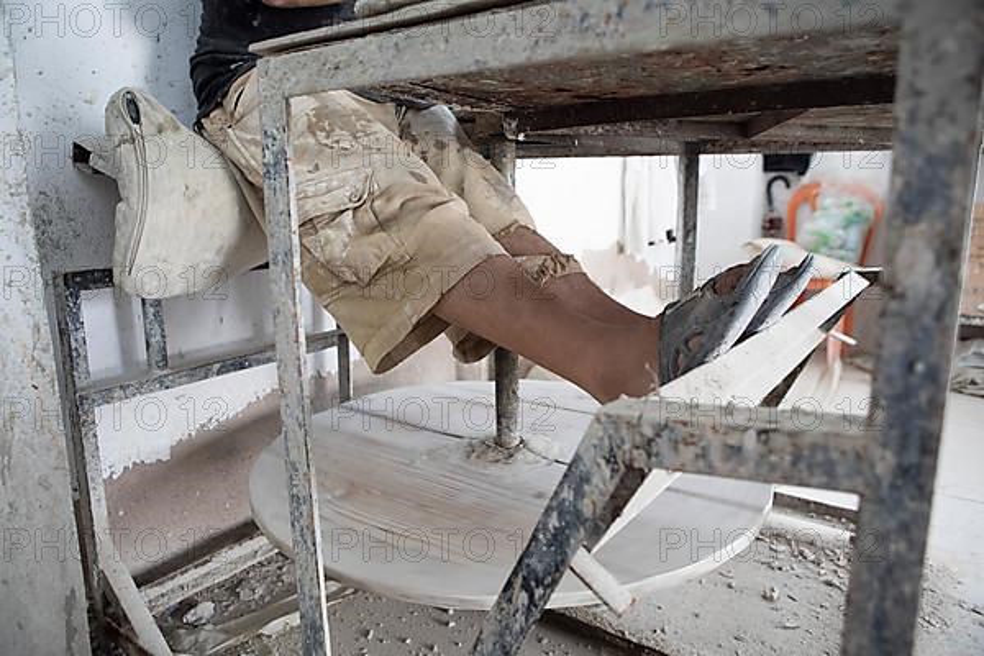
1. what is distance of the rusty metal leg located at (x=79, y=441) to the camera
166 centimetres
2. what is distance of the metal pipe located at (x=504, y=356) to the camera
171 centimetres
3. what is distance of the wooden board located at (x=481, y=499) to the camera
153 centimetres
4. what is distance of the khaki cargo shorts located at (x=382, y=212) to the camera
143 centimetres
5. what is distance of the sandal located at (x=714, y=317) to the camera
117 centimetres
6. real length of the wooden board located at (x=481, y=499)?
75 centimetres
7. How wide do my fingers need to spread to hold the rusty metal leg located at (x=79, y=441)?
3 centimetres
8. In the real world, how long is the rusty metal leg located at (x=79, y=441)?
59 centimetres
